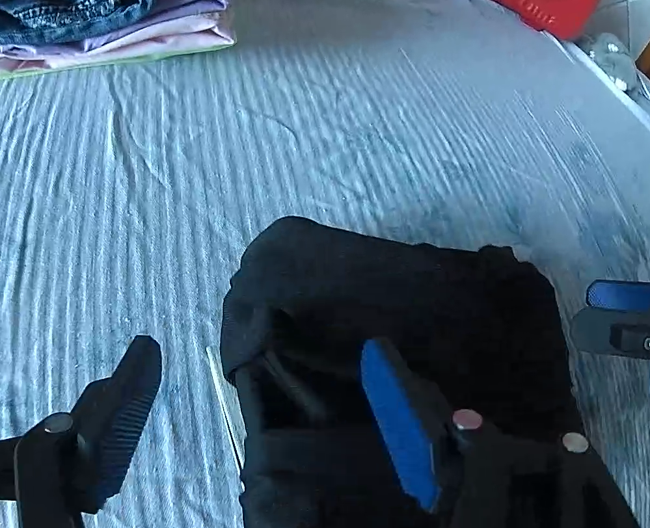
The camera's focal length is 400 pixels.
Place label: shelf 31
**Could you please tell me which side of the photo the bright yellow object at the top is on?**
It's red, not yellow, and on the right.

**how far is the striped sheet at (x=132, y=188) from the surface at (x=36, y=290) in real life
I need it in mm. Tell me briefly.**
I'd say 78 millimeters.

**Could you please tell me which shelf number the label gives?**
The label gives shelf number 31.

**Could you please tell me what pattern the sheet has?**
The sheet has a pattern of thin stripes running along it.

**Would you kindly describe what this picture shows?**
A folded black piece of fabric lies on a pale bluish sheet among dark gripper fingers, some with blue pads, with a stack of folded fabrics at the top left and a red object at the top right.

